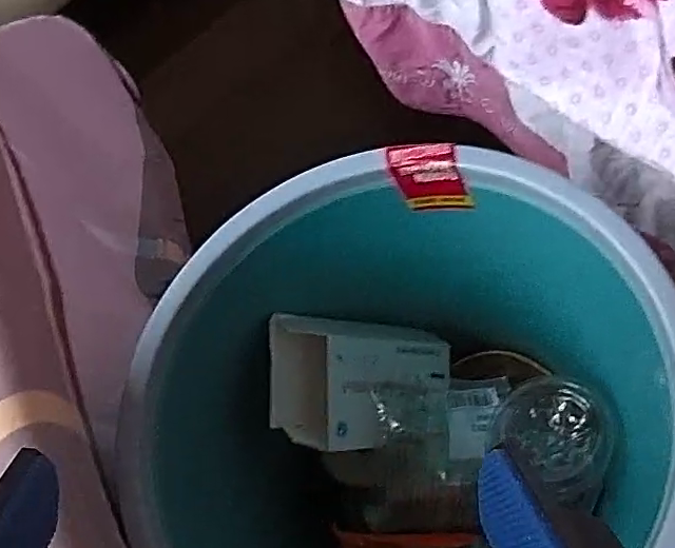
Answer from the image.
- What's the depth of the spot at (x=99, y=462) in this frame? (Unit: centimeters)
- 25 cm.
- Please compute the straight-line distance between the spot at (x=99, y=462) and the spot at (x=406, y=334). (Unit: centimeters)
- 19 cm.
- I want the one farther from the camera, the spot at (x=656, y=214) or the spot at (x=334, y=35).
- The spot at (x=334, y=35).
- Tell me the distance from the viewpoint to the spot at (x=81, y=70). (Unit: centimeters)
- 50 cm.
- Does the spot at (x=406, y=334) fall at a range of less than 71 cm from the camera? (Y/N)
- Y.
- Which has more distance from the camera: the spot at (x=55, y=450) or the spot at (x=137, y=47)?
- The spot at (x=137, y=47).
